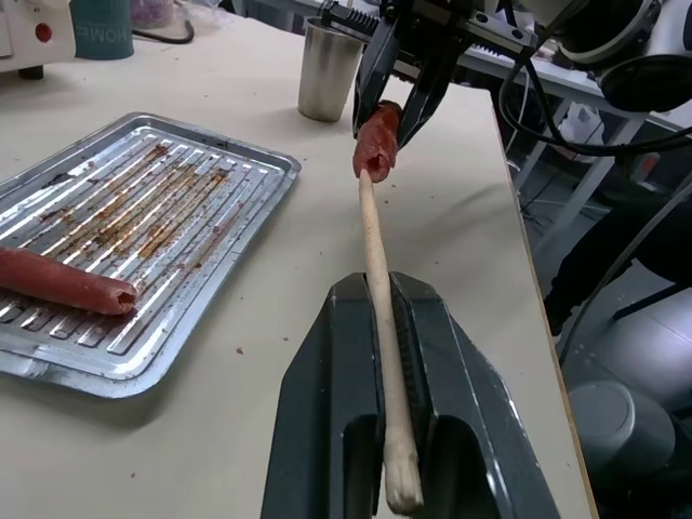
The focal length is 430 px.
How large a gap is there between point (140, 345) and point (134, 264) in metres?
0.06

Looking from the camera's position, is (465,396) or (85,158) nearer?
(465,396)

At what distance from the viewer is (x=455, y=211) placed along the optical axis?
0.35 meters

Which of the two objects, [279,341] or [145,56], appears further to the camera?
[145,56]

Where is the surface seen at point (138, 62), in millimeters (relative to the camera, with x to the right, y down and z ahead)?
(-215, -211, 445)

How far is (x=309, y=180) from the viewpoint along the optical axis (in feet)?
1.08

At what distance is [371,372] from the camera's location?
0.214 ft

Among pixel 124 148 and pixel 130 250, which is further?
pixel 124 148

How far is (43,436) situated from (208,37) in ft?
1.85

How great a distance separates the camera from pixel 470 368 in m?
0.07

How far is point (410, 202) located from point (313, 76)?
17.1 centimetres

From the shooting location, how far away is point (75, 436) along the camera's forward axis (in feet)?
0.48

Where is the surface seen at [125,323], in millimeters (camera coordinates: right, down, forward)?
(-94, 27, 184)

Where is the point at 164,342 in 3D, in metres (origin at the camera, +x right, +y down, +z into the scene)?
(-0.075, 0.033, 0.178)

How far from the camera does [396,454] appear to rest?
0.06 m

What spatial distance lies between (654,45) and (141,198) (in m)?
0.35

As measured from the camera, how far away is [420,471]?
0.06 m

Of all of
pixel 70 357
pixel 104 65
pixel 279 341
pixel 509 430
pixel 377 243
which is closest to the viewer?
pixel 509 430

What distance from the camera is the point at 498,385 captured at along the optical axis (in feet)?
0.21

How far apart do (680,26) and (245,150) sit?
309 millimetres

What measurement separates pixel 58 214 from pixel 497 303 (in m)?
0.26

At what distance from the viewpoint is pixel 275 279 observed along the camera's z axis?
0.23 m

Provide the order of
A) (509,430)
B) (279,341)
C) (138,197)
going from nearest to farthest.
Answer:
1. (509,430)
2. (279,341)
3. (138,197)
